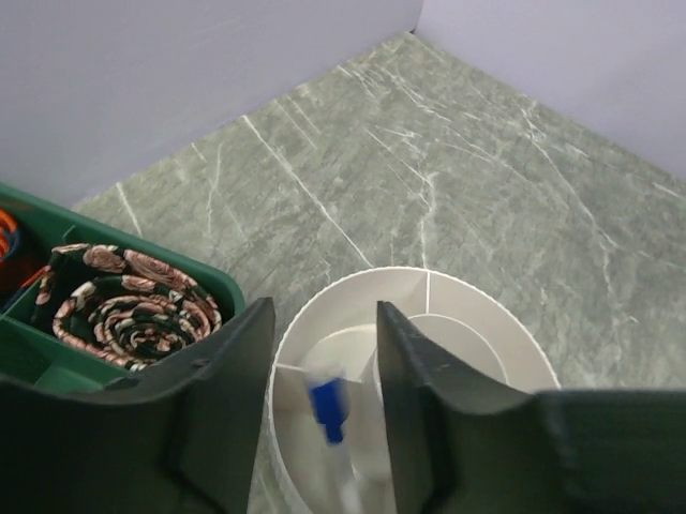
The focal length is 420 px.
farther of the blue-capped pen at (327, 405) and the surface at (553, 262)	the surface at (553, 262)
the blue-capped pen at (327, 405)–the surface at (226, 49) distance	13 inches
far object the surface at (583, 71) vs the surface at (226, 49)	the surface at (583, 71)
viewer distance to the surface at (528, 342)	9 inches
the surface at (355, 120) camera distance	19 inches
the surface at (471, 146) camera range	19 inches
